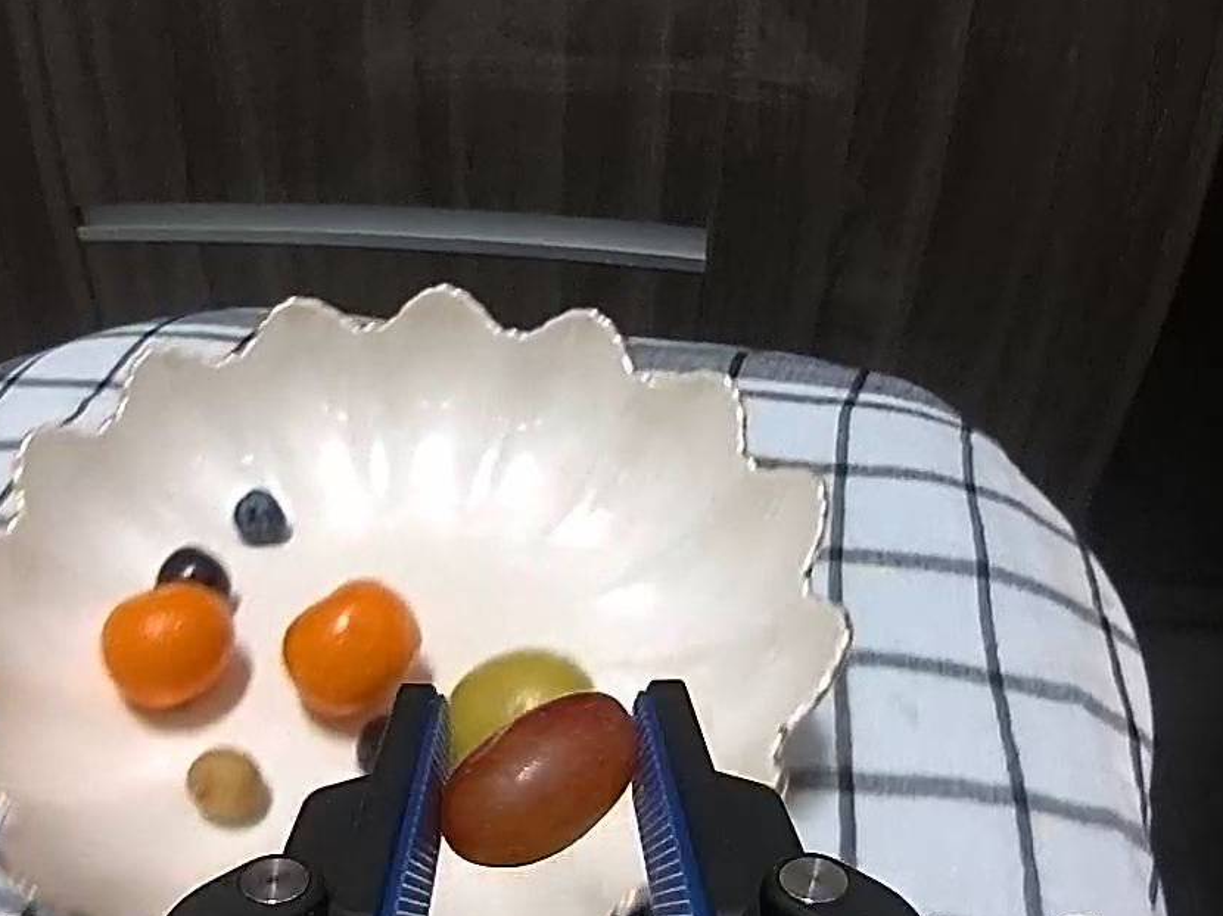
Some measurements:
Q1. how long is the thing, the red oval fruit at pixel 554,769
(Unit: inches) Return JSON.
A1. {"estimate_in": 1.1}

